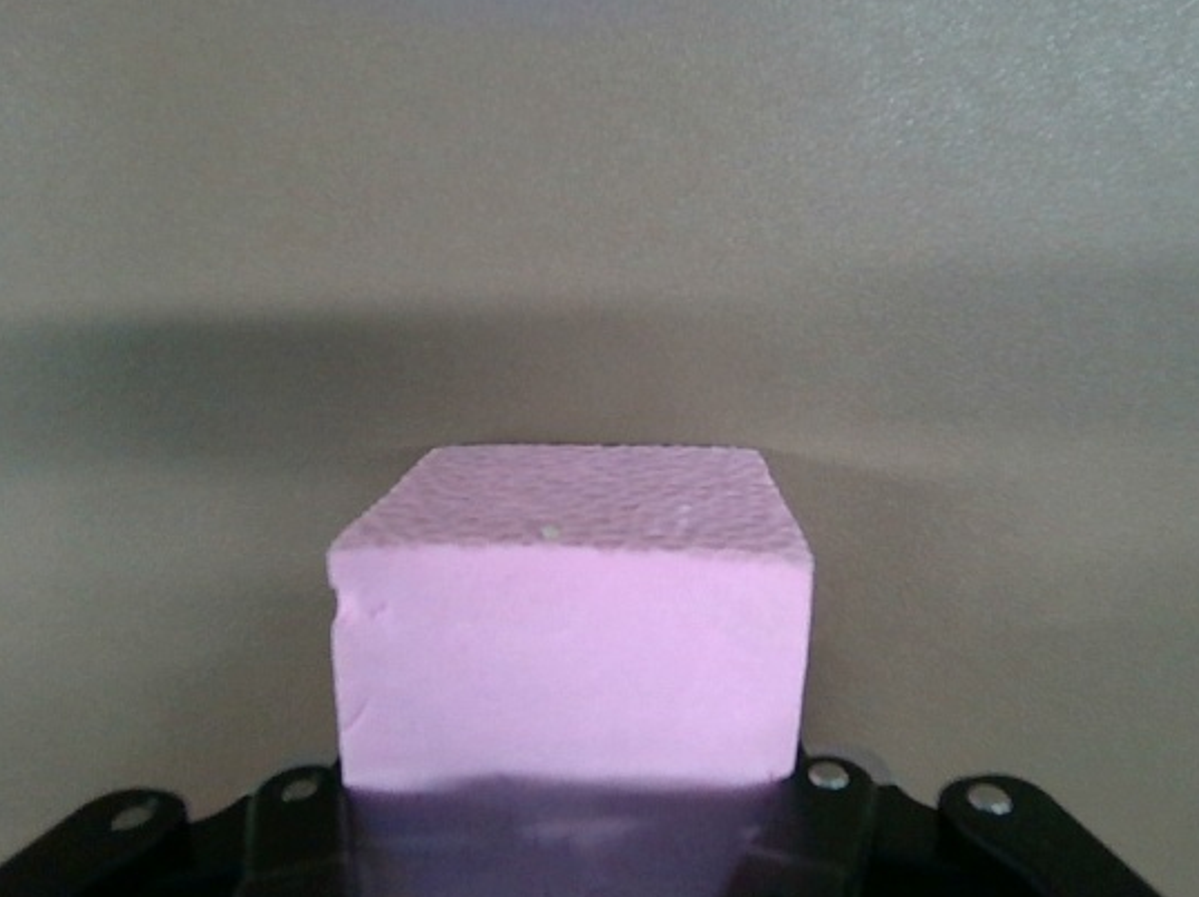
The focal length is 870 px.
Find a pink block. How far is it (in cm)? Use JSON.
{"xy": [586, 614], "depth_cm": 10.0}
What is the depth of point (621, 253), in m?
0.15
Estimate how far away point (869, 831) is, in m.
0.10
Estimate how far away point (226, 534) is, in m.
0.17
